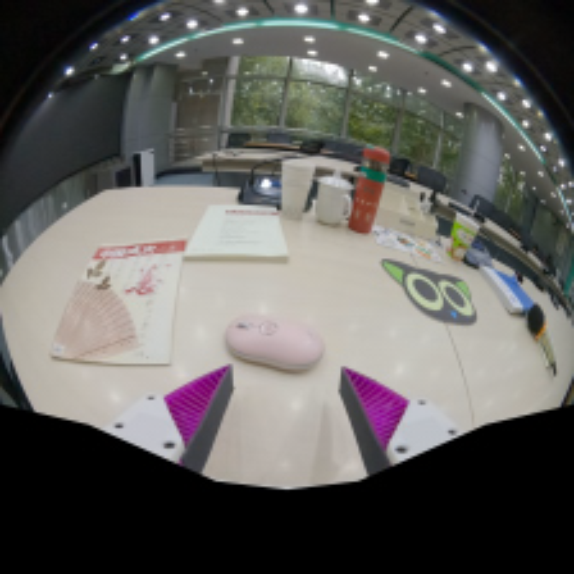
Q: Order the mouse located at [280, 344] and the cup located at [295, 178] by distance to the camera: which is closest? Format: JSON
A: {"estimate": "mouse"}
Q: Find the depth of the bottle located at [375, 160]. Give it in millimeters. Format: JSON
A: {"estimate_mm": 423}
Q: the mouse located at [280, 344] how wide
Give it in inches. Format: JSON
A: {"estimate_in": 1.9}
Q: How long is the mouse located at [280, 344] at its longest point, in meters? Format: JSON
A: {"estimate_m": 0.101}
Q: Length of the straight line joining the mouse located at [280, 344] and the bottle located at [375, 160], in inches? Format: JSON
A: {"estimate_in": 17.8}
